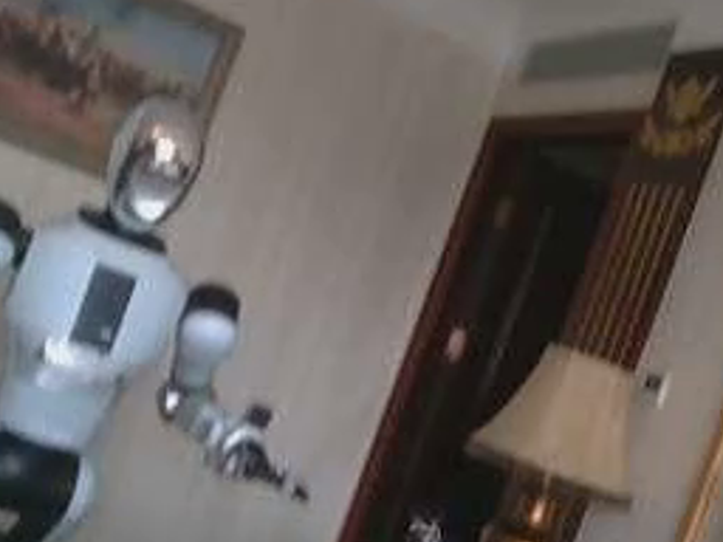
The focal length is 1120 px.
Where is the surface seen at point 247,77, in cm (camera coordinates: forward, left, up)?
(368.5, 36.9, 62.0)

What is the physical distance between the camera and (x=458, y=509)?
12.534 ft

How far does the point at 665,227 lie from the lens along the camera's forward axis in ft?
9.993

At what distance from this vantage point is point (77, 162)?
3.456 meters

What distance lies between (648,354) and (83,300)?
164.2 centimetres

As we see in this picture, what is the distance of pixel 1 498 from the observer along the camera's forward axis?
1937 mm

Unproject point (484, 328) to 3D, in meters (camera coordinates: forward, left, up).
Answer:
(3.944, -0.436, -0.210)

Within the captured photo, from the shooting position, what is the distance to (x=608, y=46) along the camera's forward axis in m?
3.600

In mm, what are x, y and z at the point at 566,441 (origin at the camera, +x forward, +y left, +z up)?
(2623, -488, -409)

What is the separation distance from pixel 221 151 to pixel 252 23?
0.418m

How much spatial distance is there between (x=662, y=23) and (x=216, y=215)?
151.0cm

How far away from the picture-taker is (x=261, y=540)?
12.582 ft

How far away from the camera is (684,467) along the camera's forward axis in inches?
105.57

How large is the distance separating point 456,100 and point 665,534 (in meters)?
1.895

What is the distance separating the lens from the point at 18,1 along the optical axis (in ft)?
10.951

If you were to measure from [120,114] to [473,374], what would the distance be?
4.858 feet

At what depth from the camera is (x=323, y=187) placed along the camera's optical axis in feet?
12.588

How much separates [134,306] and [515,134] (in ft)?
7.351
